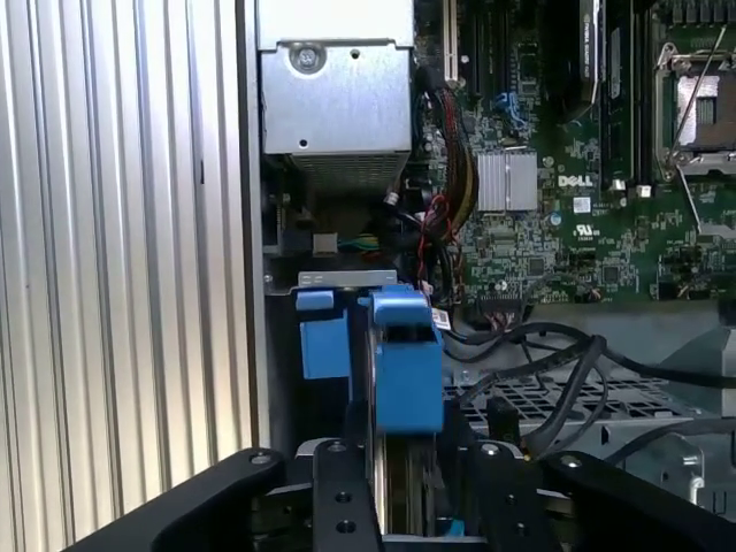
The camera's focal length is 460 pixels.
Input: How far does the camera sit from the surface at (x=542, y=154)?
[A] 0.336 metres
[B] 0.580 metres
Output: A
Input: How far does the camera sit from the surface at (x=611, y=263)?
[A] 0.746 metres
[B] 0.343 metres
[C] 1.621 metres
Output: B
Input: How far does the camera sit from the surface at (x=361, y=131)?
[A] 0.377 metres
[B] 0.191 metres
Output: B
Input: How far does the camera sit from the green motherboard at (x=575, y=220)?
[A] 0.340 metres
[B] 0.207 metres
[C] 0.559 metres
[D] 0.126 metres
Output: A
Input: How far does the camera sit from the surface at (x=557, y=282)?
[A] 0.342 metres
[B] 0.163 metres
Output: A
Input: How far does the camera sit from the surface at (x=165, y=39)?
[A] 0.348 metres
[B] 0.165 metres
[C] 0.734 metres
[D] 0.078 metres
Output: A
